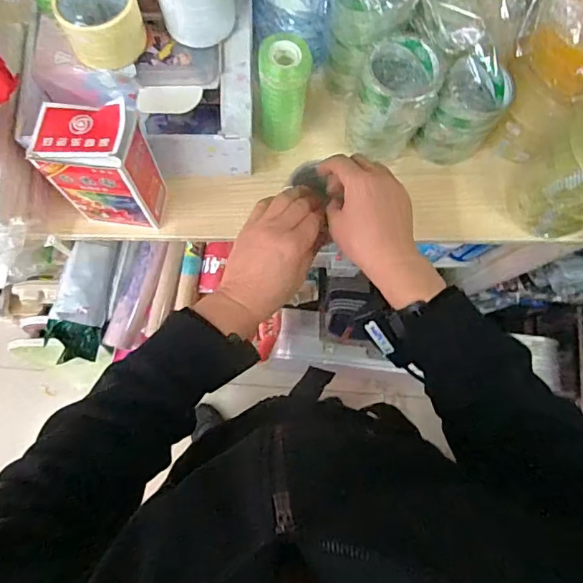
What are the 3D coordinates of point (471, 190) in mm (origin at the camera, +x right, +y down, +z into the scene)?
(239, -138, 648)

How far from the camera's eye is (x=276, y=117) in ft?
1.903

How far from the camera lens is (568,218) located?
0.598 meters

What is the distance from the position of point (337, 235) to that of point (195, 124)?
0.259 m

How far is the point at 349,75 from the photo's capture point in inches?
24.03

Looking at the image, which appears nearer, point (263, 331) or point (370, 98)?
point (370, 98)

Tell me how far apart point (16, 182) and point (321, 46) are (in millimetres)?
430

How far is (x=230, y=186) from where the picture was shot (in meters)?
0.641

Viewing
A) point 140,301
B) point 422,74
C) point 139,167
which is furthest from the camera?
point 140,301

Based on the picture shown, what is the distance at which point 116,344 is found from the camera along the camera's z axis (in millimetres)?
798

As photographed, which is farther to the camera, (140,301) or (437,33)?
(140,301)

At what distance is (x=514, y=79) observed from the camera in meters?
0.578

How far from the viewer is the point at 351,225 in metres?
0.506

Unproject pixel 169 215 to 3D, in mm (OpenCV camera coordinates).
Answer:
(-161, -103, 624)

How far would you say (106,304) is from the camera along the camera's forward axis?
0.796m

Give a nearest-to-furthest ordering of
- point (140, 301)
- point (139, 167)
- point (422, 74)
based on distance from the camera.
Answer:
point (139, 167) < point (422, 74) < point (140, 301)

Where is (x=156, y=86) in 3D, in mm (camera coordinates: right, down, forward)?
(-171, -260, 577)

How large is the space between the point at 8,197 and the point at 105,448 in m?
0.309

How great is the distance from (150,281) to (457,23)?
0.591 meters

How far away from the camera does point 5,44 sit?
529 millimetres

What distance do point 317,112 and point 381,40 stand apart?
149 millimetres

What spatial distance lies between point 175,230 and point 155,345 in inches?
8.29

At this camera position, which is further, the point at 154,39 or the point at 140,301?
the point at 140,301
